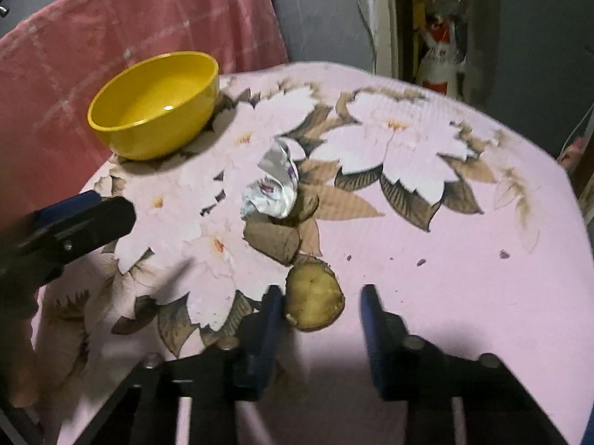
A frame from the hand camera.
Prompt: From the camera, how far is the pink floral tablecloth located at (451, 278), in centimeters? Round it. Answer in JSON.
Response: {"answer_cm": 12}

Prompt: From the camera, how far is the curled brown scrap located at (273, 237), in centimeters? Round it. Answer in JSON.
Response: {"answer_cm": 14}

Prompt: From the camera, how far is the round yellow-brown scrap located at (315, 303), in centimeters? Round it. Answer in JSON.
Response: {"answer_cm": 12}

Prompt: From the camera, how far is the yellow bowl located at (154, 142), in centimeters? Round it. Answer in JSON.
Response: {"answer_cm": 18}

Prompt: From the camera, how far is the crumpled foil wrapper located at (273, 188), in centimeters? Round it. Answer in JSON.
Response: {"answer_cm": 15}

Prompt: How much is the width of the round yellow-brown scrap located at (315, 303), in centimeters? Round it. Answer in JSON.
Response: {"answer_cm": 3}

